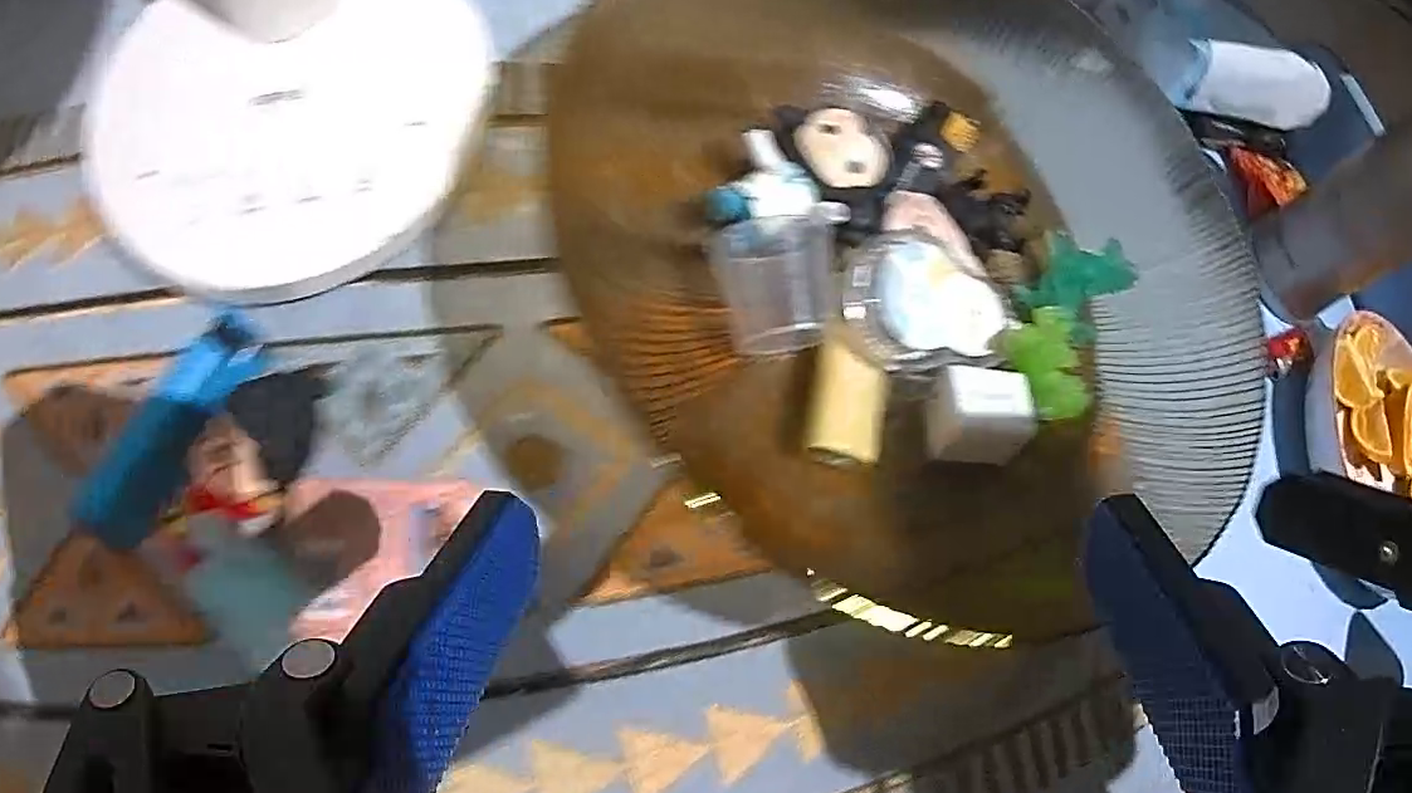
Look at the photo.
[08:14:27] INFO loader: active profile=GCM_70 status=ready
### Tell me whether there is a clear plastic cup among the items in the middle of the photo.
Yes, there is.

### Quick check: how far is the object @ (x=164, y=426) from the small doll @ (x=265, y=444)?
3.6 centimetres

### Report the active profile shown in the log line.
GCM_70

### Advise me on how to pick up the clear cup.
Grip its sides gently to avoid crushing it.

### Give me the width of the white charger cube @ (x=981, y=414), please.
4.0 centimetres

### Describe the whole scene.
A gripper with blue-padded fingers is above a patterned cloth in bright light, and the view is blurred by motion. A large round brownish transparent dish with a ribbed rim holds a pile of small items, including green figures and a white cube. A round white object, a blue item and a doll-like figure lie to the left, with more things along the right edge.

